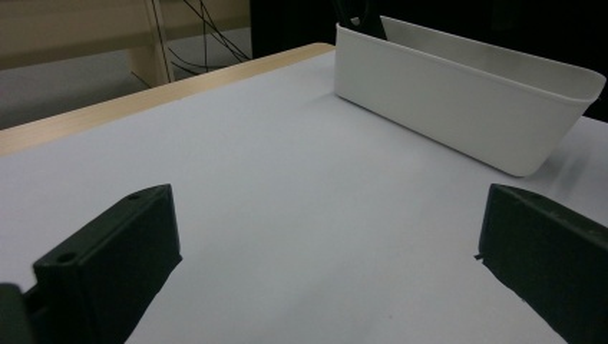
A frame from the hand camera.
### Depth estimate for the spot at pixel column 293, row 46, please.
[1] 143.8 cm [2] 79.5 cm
[1]

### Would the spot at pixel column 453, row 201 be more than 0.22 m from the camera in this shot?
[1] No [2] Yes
[2]

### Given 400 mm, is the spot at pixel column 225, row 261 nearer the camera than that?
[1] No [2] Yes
[2]

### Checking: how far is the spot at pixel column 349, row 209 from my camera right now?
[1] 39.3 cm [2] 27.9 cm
[2]

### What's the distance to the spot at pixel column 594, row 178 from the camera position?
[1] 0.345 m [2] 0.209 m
[1]

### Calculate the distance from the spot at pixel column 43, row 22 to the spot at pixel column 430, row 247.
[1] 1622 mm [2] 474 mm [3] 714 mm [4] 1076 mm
[1]

